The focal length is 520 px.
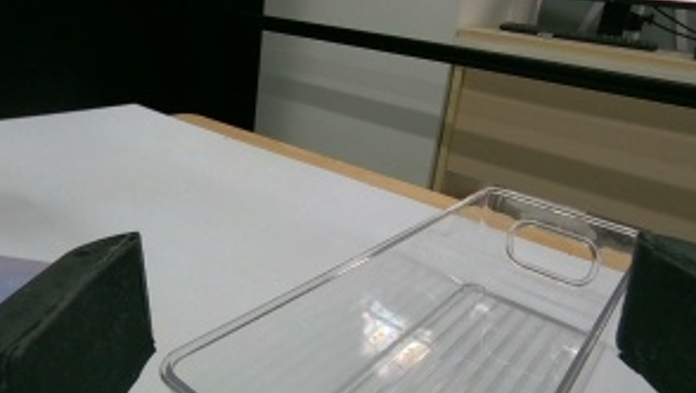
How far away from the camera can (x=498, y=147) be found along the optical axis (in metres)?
1.509

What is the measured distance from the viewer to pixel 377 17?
62.27 inches

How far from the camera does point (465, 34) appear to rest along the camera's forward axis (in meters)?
1.459

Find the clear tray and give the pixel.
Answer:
[406,372]

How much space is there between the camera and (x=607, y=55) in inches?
50.86

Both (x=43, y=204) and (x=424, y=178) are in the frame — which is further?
(x=424, y=178)

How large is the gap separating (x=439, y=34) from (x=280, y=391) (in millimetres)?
1421

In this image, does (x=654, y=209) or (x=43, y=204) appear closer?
(x=43, y=204)

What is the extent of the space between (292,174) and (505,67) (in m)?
0.754

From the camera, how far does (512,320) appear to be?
0.320 m

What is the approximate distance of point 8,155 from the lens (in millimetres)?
492

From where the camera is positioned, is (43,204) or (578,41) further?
(578,41)

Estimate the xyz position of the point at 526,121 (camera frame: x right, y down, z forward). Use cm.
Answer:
(49.4, -20.5, 144.3)

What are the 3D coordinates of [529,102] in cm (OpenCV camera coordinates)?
(49.5, -25.4, 142.8)

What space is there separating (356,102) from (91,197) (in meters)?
1.346

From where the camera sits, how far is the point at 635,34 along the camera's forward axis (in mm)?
1736

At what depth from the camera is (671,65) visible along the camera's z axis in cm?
121.9

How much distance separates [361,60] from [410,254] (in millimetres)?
1476
